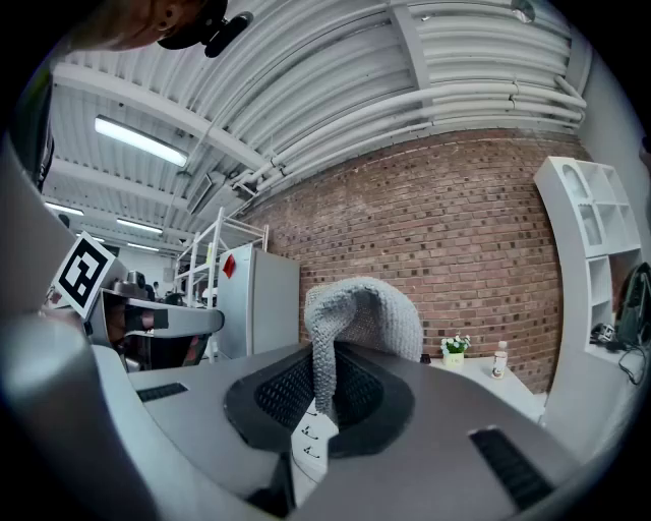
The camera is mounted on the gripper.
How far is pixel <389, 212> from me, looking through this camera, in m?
Approximately 1.134 m.
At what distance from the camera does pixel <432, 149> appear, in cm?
Looks like 98.7 cm.
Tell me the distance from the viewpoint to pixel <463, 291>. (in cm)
79.3 cm.
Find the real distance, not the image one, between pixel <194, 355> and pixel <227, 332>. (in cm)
Approximately 111.8 cm.
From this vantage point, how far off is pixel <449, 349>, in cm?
The camera is 66.1 cm from pixel <449, 349>.
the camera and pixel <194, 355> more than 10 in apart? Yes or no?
no
